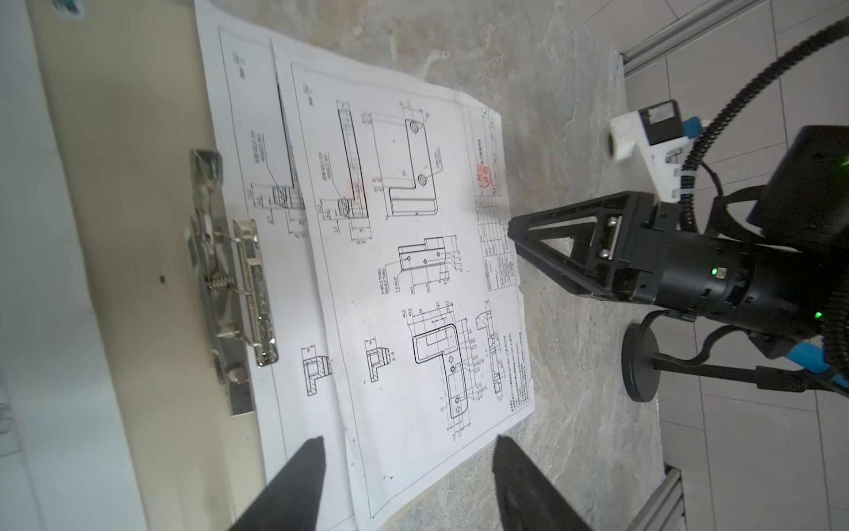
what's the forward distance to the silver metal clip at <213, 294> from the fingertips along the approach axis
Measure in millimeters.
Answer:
75mm.
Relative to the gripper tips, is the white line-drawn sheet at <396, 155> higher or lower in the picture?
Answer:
Higher.
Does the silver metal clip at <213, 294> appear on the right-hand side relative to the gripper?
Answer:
No.
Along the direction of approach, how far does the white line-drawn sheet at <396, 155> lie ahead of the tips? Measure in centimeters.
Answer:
18.3cm.
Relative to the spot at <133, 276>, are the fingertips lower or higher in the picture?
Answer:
Lower.
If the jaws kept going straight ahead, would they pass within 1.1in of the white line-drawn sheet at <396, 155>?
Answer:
No.
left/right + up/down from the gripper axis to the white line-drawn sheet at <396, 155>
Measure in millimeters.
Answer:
Left by 9mm and up by 66mm.
